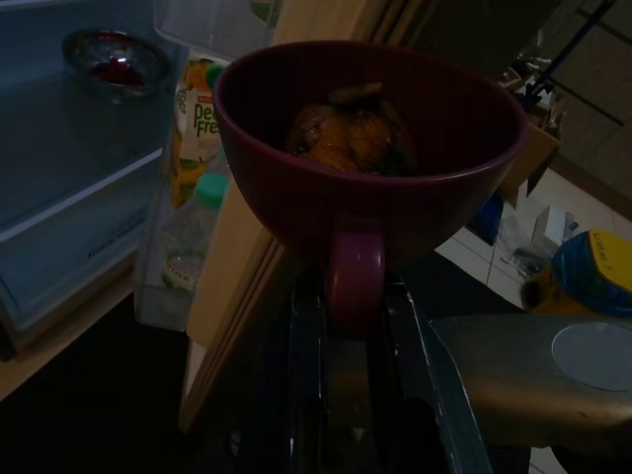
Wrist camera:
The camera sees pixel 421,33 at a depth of 164 mm.
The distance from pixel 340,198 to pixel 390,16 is 113 mm.
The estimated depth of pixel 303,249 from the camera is 112 mm.
